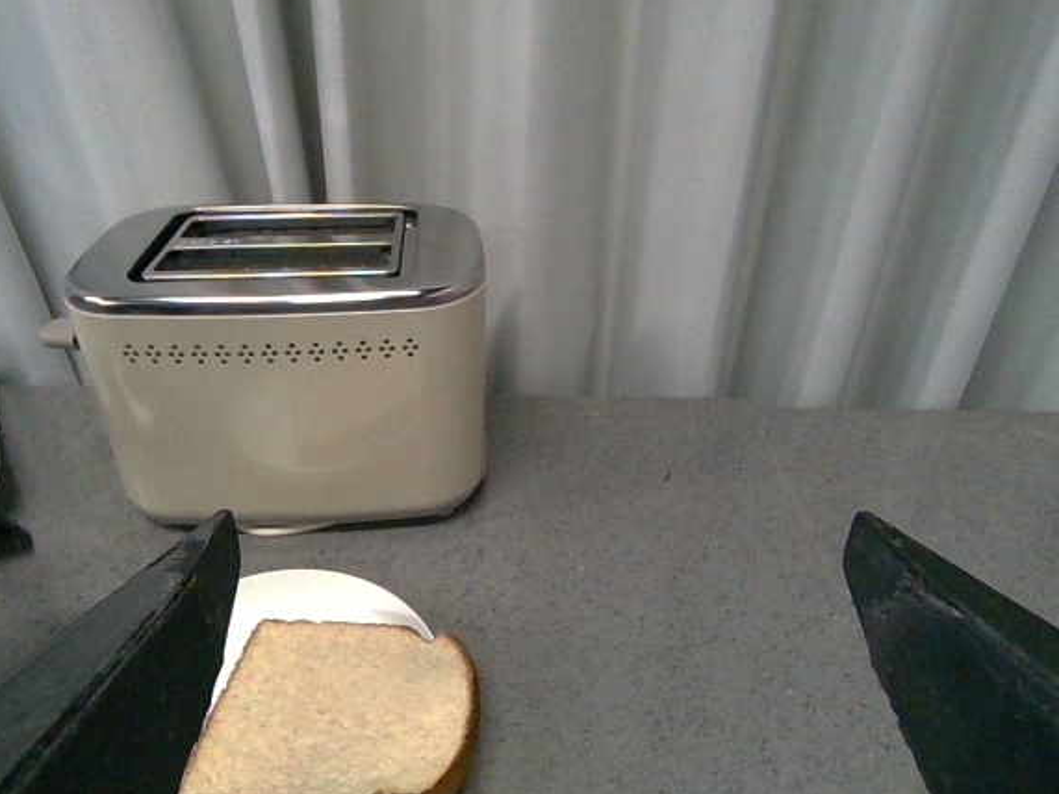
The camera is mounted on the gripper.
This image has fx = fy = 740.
What's the z-distance of the toaster from the camera in metres? A rough figure will do.
Answer: About 0.42m from the camera.
Farther one, the plate or the bread?
Answer: The plate is deeper.
Wider than 0.3m? I mean the toaster.
Answer: Nope
